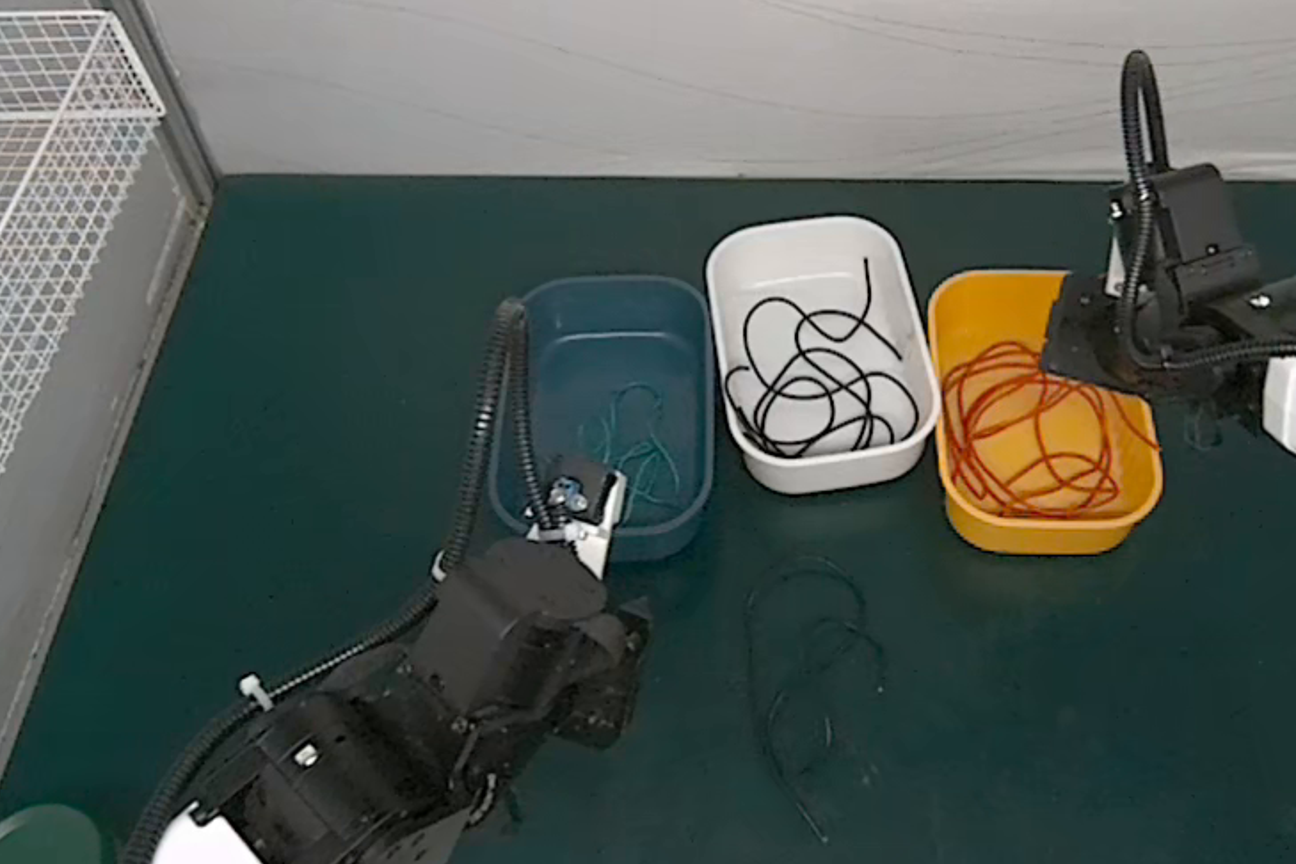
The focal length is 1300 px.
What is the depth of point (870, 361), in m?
1.10
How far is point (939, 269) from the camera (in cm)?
107.4
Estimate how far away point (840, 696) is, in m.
0.91
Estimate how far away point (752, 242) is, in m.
1.10
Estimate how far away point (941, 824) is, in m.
0.86
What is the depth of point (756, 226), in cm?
109.3
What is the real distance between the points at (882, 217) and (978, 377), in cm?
16.3
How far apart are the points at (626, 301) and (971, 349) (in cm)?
29.2
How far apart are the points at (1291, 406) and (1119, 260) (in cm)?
13.9
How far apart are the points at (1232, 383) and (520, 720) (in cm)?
37.3
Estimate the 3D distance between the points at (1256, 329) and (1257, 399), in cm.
3.4
